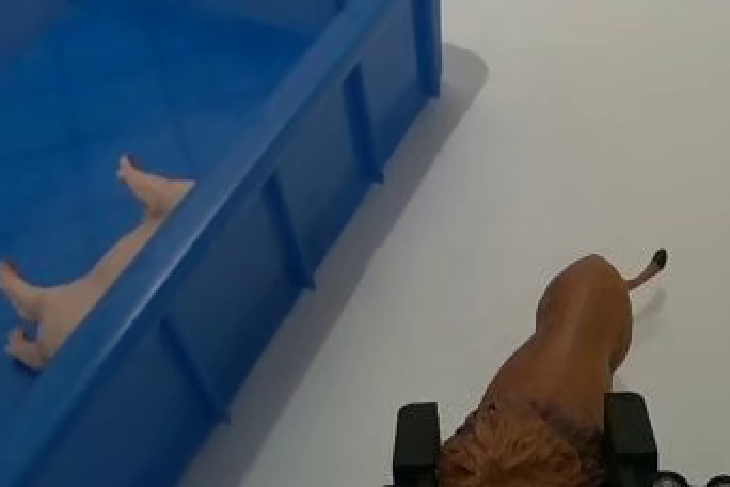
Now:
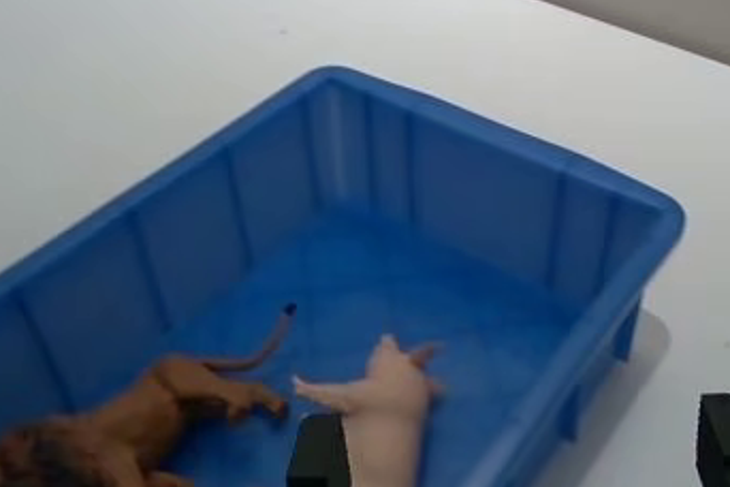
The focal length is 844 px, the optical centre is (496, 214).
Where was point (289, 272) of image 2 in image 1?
[38, 67]
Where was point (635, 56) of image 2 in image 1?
out of view
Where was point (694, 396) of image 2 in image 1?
[516, 121]
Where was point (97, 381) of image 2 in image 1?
out of view
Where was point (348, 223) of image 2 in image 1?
[108, 8]
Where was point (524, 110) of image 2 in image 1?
out of view
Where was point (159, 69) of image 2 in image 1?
out of view
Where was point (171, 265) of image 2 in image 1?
out of view
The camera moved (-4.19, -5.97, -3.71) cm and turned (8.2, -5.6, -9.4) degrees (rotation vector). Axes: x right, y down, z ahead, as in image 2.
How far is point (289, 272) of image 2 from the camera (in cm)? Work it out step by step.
In image 1: (38, 67)
Lens distortion: small
With the camera's turn undone = (38, 67) rotated by (-8.2, 5.6, 9.4) degrees = (165, 131)
Disparity in y = 131 - 272 = -141 px
Pixels from centre = 131 - 214 = -83 px
Depth = (focal length × move down - pixels from centre × move ahead) / disparity = (844 × (-5.97) - (-83) × (-3.71)) / (-141) = (-5038.68 - 307.93) / (-141) = -5346.61 / (-141) = 37.9 cm
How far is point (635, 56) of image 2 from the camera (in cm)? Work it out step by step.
In image 1: out of view, so can't triangulate
Depth ≈ 54.0 cm
